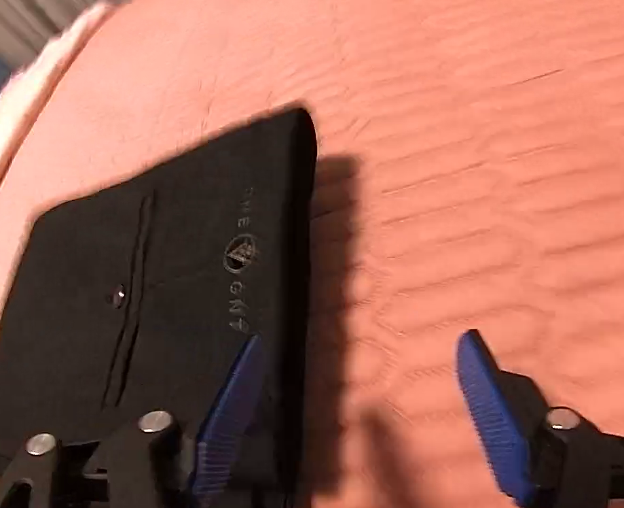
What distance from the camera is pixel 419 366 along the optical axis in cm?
15.1

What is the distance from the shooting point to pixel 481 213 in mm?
171

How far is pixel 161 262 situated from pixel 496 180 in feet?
0.54

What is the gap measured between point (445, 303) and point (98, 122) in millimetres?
519

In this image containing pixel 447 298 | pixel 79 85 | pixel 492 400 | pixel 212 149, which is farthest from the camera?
pixel 79 85

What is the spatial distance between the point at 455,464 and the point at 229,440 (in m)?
0.08

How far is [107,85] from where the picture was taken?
58.1 cm

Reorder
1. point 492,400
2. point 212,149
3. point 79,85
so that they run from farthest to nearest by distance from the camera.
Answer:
point 79,85, point 212,149, point 492,400

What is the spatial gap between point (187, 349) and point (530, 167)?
0.17m

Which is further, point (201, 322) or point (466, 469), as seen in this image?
point (201, 322)

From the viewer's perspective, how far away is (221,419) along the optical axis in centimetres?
8.5

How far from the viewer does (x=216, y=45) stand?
1.365 ft

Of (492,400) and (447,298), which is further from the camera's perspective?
(447,298)

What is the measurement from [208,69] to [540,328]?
1.253ft

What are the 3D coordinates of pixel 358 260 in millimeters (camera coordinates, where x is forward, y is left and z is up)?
(189, -21, -3)

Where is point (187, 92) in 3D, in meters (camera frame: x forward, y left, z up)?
(0.382, 0.128, 0.158)

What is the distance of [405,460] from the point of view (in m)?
0.14

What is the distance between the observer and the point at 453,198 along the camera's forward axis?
0.18 m

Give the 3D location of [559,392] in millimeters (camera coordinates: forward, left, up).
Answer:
(122, -85, -50)

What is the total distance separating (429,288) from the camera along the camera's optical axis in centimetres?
16.6

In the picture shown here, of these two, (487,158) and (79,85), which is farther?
(79,85)

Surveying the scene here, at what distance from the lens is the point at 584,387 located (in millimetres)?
118

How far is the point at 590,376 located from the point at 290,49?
12.68 inches
